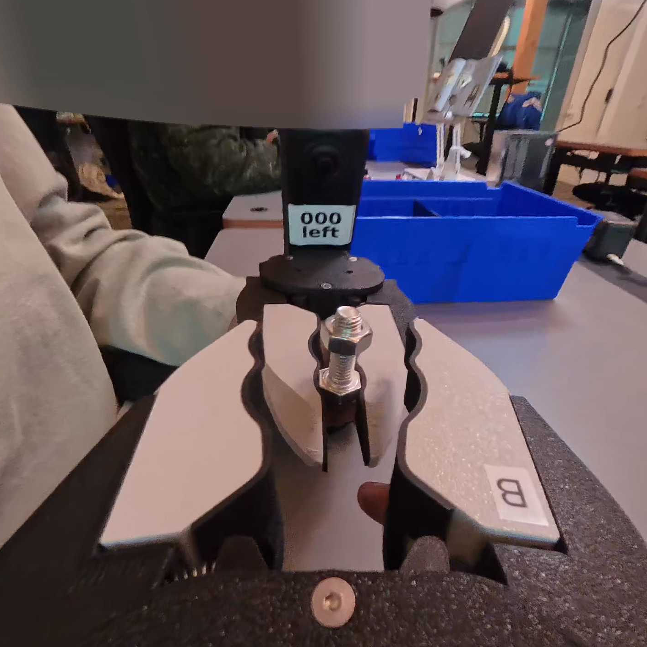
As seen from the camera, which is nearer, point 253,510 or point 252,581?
point 252,581

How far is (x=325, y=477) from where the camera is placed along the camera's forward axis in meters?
0.225

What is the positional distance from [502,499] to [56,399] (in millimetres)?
256

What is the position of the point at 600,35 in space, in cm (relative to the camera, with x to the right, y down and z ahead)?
(375.6, -385.1, 507.3)

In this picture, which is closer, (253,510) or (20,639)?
(20,639)

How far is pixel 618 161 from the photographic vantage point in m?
2.039

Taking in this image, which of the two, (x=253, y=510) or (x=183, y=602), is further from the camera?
(x=253, y=510)

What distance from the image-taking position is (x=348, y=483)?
22.0 centimetres

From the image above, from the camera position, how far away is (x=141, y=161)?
848mm

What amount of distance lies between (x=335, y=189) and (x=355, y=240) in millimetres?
171

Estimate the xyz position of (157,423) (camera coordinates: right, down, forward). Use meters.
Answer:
(-0.037, 0.023, 0.083)

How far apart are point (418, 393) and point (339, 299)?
11.7cm

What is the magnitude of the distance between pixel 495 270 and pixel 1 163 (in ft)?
1.453

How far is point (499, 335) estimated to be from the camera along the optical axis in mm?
373

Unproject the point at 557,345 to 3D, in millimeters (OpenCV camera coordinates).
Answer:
(235, 23, 358)

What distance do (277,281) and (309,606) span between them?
0.554 ft

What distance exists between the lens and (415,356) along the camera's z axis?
0.344ft

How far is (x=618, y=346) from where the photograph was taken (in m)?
0.356

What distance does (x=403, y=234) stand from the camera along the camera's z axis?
1.236 ft

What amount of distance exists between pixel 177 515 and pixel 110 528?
11mm

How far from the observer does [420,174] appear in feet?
3.954
